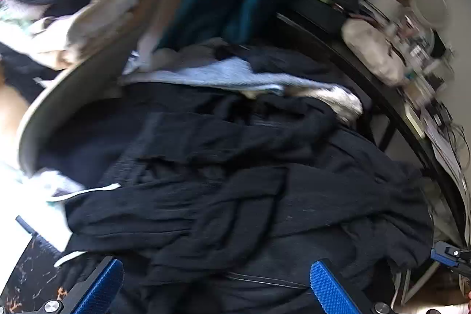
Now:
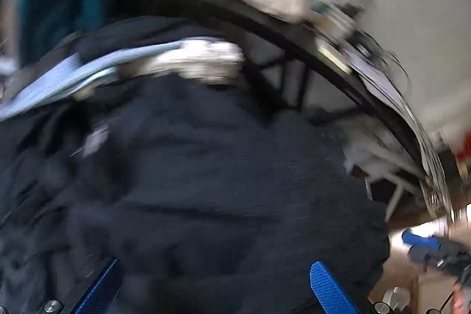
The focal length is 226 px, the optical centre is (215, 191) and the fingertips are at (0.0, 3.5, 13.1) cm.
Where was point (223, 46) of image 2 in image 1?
[353, 98]
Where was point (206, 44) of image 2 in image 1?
[345, 93]
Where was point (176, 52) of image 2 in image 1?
[327, 92]
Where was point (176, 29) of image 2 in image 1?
[325, 73]
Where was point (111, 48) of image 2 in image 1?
[280, 70]
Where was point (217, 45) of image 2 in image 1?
[350, 96]
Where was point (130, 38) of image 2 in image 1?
[298, 69]
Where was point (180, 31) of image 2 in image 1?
[328, 76]
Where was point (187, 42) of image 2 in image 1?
[335, 88]
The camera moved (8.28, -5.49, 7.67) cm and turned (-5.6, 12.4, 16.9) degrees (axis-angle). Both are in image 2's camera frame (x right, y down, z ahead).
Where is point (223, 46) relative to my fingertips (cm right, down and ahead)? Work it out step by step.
Same point in image 1: (353, 98)
Lens distortion: too large to triangulate
Depth ≈ 19.4 cm
Right of the camera ≈ 0.9 cm
Down from the camera ≈ -14.7 cm
From the fingertips = (right, down, depth) - fingertips = (0.9, -14.7, 19.4) - (0.0, 3.5, 13.1) = (0.9, -18.2, 6.3) cm
Would closing now pinch that exact spot? no
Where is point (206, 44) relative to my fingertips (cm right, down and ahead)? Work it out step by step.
Same point in image 1: (345, 93)
Lens distortion: too large to triangulate
Depth ≈ 18.8 cm
Right of the camera ≈ -0.8 cm
Down from the camera ≈ -14.6 cm
From the fingertips = (right, down, depth) - fingertips = (-0.8, -14.6, 18.8) - (0.0, 3.5, 13.1) = (-0.8, -18.1, 5.7) cm
Would closing now pinch that exact spot? no
